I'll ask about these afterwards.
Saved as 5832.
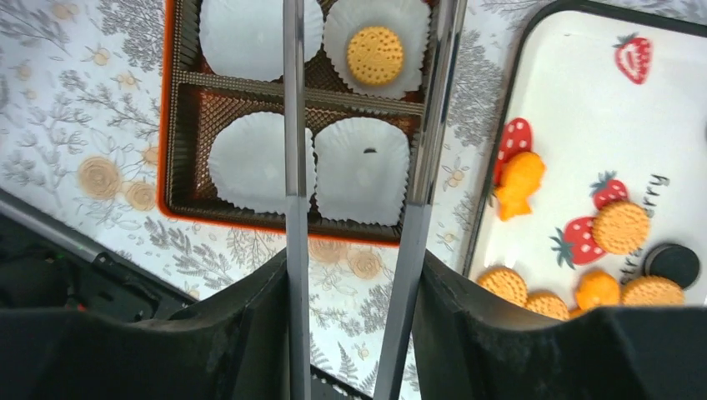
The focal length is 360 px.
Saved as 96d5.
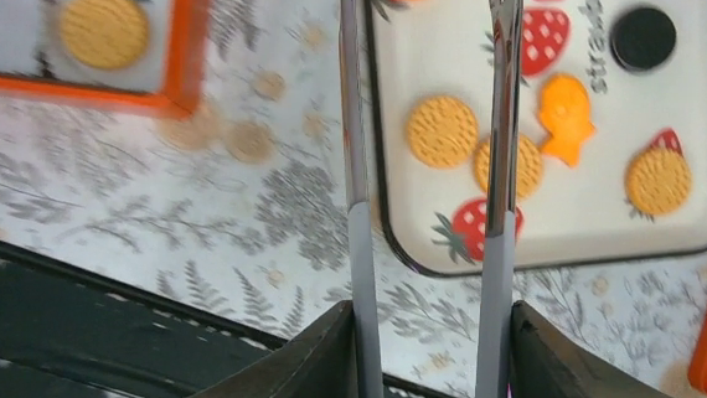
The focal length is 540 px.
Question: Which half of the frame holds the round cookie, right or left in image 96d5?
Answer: right

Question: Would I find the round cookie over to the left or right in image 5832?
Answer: right

